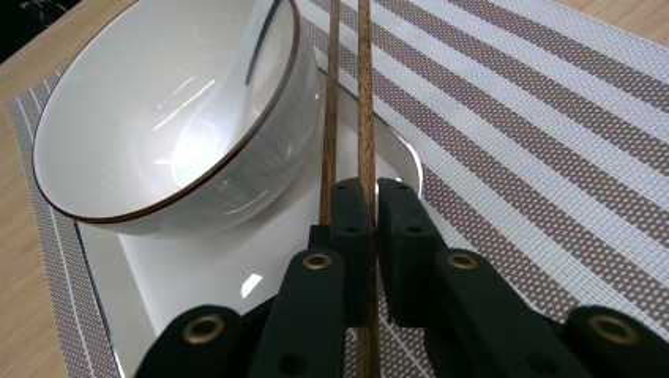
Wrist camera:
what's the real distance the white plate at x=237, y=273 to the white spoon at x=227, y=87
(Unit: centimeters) 9 centimetres
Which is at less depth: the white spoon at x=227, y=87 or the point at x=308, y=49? The point at x=308, y=49
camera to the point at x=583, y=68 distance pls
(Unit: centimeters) 15 centimetres
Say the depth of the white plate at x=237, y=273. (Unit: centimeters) 16 centimetres
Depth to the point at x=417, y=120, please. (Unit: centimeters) 17 centimetres
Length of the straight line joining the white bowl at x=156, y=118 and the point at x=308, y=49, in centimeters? 9 centimetres
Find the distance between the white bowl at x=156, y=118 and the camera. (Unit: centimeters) 17 centimetres
